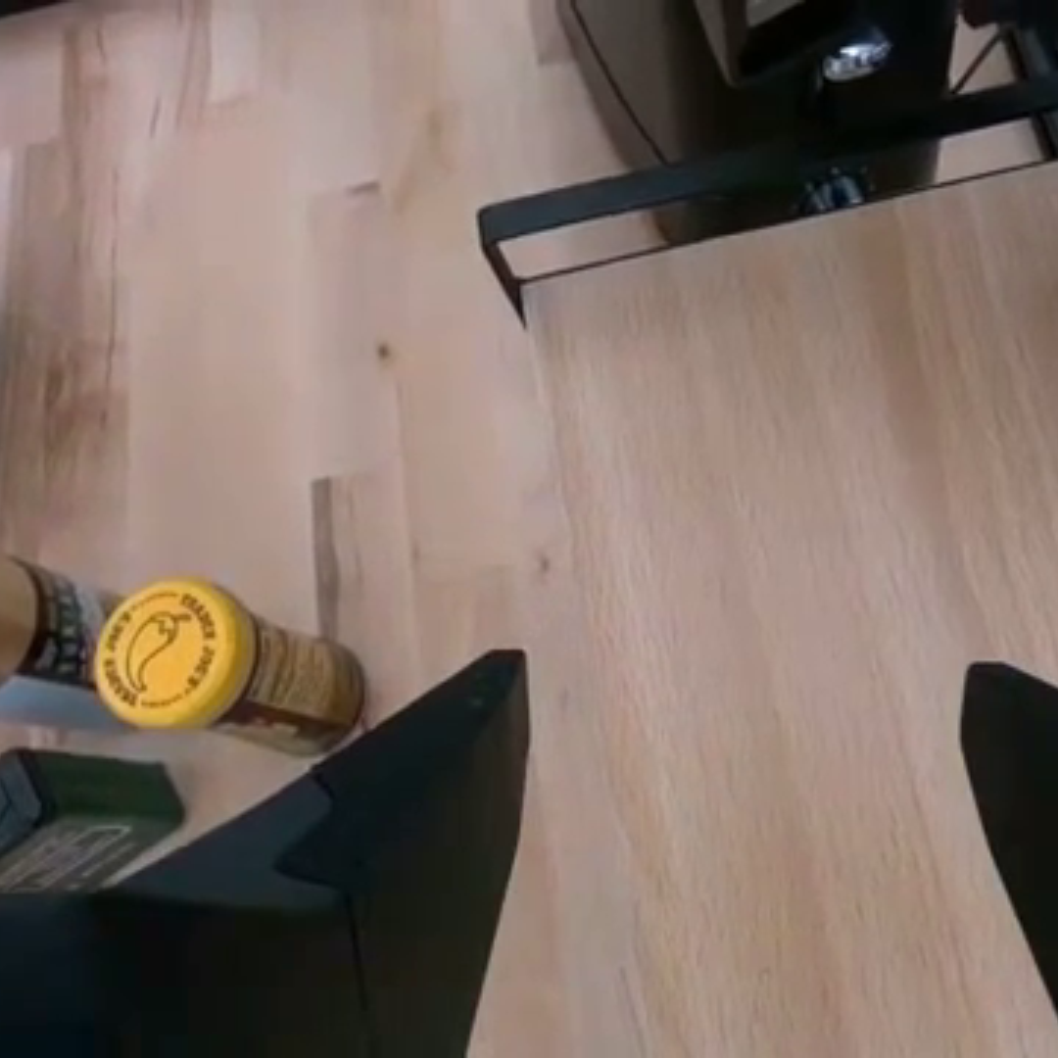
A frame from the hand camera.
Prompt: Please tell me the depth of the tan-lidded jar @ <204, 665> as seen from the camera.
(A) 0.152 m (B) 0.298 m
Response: (B)

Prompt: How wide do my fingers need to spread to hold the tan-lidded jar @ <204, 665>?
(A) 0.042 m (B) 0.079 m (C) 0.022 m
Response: (A)

